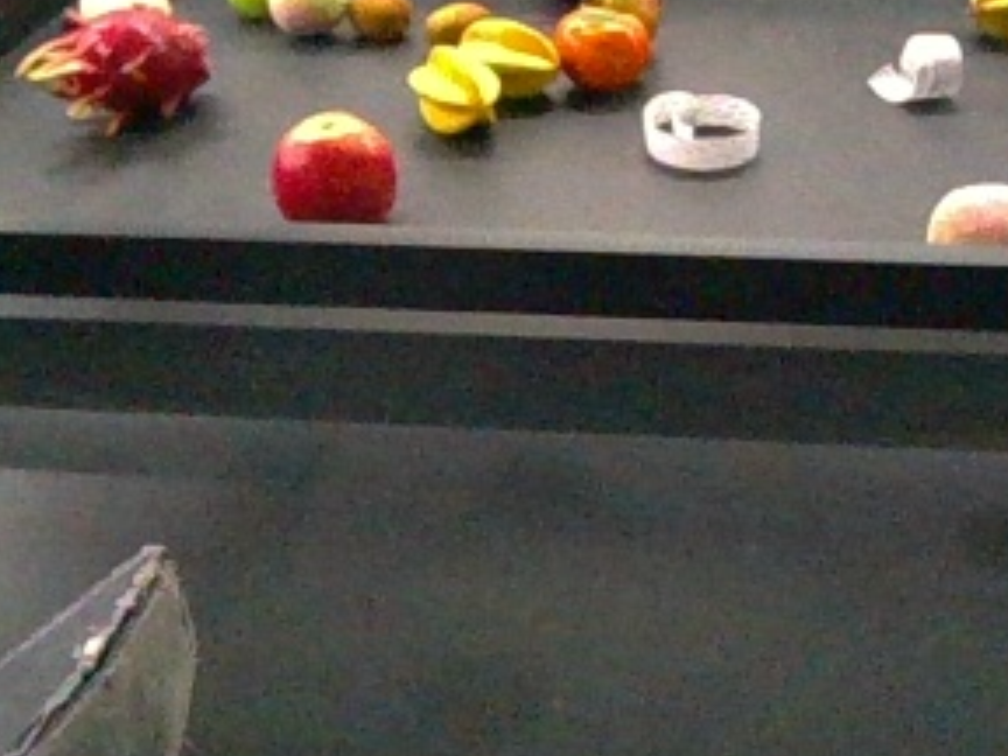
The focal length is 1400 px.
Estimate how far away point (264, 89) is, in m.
1.279
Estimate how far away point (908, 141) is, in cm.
116.1
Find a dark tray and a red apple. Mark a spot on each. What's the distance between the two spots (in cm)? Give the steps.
Dark tray: pixel (764, 705), depth ≈ 65.2 cm
Red apple: pixel (337, 162), depth ≈ 103.0 cm
Offset across the image ≈ 39.4 cm
Depth offset = 103.0 - 65.2 = 37.8 cm
Distance = √(offset across the image² + depth offset²) = √(39.4² + 37.8²) = 54.6 cm
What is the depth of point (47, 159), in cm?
115.7
